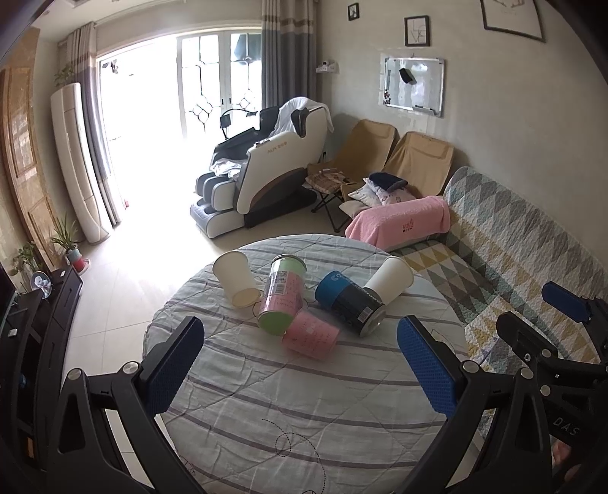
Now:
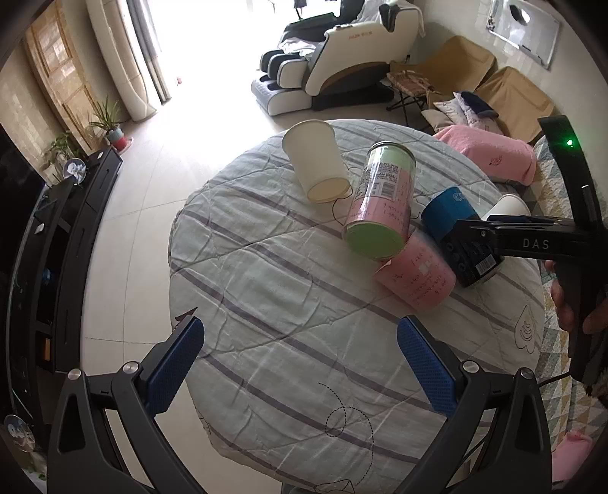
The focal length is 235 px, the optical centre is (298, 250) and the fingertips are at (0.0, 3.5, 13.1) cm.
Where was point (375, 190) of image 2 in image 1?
[272, 291]
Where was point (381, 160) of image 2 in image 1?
[277, 270]
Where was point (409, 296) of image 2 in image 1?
[307, 351]
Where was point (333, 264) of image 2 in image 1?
[257, 344]
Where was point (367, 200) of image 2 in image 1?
[269, 298]
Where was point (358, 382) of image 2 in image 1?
[290, 415]
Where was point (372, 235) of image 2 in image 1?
[273, 320]
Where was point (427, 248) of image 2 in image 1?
[312, 317]
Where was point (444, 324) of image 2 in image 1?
[350, 365]
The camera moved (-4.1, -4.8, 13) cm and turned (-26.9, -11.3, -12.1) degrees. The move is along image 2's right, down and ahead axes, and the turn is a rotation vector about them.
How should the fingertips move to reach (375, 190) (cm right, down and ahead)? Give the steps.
In image 1: (272, 291)
Lens distortion: too large to triangulate
Estimated depth ~ 21.9 cm
Right of the camera ~ 7.6 cm
Down from the camera ~ -5.9 cm
Offset = (right, down, depth) - fingertips = (7.6, -5.9, 21.9) - (0.0, 3.5, 13.1) = (7.6, -9.4, 8.8) cm
Between the fingers? no
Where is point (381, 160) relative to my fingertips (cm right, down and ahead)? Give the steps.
In image 1: (277, 270)
Lens distortion: too large to triangulate
Estimated depth ~ 23.9 cm
Right of the camera ~ 9.3 cm
Down from the camera ~ -10.0 cm
Offset = (right, down, depth) - fingertips = (9.3, -10.0, 23.9) - (0.0, 3.5, 13.1) = (9.3, -13.5, 10.8) cm
Between the fingers? no
